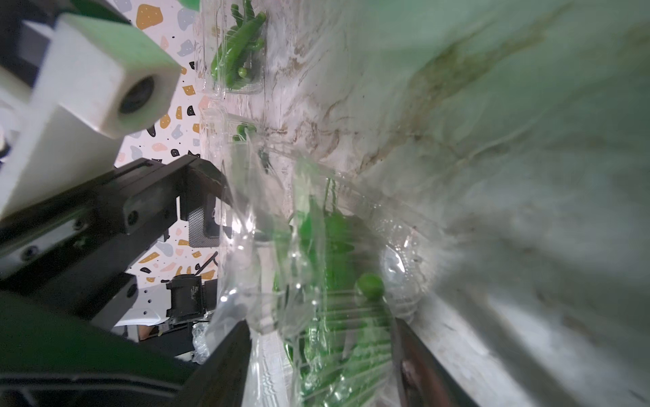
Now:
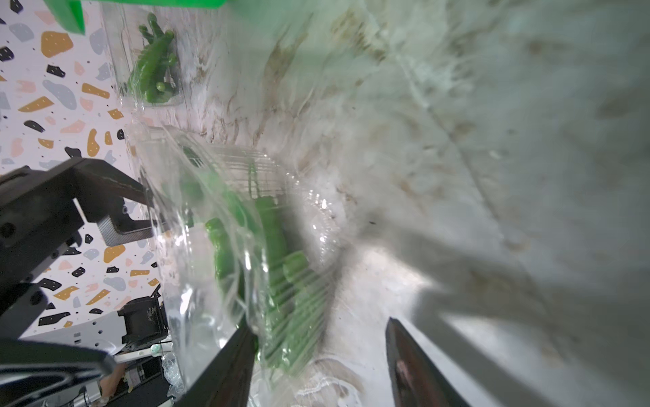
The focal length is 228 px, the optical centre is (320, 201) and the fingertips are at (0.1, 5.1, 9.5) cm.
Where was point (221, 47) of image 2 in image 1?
[335, 39]
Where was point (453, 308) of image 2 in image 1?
out of view
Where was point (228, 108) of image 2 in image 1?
[328, 113]
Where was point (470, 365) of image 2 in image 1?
out of view
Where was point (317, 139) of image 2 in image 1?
[509, 206]
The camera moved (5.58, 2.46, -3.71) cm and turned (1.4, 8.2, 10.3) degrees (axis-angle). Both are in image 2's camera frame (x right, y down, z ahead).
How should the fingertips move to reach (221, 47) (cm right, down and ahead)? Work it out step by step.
In image 1: (335, 39)
Lens distortion: small
With the camera's turn undone = (335, 39) rotated by (-1.4, -8.2, -10.3) degrees = (274, 49)
Parallax in x = 274 − 221 = 53 px
Pixels from centre = 274 − 320 = -46 px
Depth = (focal length × move right − pixels from centre × move ahead) ÷ parallax = (228 × 5.58 − (-46) × (-3.71)) ÷ 53 = (1272.24 − 170.66) ÷ 53 = 1101.58 ÷ 53 = 20.8 cm
Right of the camera ≈ -9.0 cm
Down from the camera ≈ -13.1 cm
Offset = (right, down, depth) − fingertips = (-9.0, -13.1, 20.8) − (0.1, 5.1, 9.5) = (-9.1, -18.2, 11.3) cm
Between the fingers? no
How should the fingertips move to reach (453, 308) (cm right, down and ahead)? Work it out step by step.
In image 1: out of view, so can't triangulate
Depth ≈ 8.4 cm
Right of the camera ≈ 4.9 cm
Down from the camera ≈ 3.7 cm
Offset = (right, down, depth) − fingertips = (4.9, 3.7, 8.4) − (0.1, 5.1, 9.5) = (4.8, -1.4, -1.1) cm
Between the fingers? maybe
